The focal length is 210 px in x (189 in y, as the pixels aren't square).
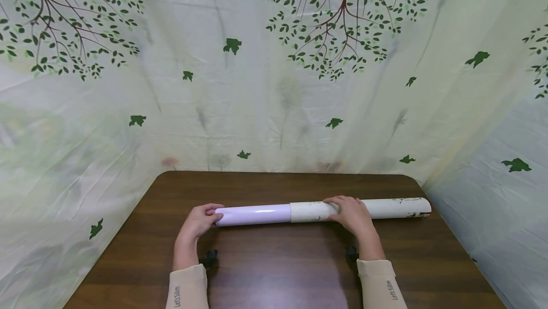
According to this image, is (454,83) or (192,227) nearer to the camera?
(192,227)

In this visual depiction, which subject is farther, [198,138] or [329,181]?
[329,181]

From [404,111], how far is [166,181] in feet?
2.852

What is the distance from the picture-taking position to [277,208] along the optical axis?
60.4 cm

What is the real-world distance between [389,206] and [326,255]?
0.248 meters

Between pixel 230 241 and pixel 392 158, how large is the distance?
0.642 metres

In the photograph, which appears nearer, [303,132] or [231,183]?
[303,132]

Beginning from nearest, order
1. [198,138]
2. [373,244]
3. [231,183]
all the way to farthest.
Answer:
[373,244], [198,138], [231,183]

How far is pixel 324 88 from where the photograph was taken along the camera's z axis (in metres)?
0.564

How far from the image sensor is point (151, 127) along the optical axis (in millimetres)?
669

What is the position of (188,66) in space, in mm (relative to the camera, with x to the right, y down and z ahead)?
(-242, -254, 532)

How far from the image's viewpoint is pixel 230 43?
49.8cm

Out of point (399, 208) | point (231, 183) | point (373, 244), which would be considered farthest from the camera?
point (231, 183)

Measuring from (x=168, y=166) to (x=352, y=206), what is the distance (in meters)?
0.683

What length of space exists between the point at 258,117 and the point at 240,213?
32.5cm

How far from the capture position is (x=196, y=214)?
20.70 inches

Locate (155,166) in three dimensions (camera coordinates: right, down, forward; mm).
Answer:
(-468, 50, 760)

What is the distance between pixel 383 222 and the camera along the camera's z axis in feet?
2.106

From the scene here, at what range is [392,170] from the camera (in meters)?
0.803

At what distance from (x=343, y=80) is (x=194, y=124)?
0.473 m

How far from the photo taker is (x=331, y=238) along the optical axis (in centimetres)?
59.4

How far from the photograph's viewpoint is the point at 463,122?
0.601 m

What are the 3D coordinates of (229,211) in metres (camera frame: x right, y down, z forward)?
(-0.152, 0.184, 0.594)
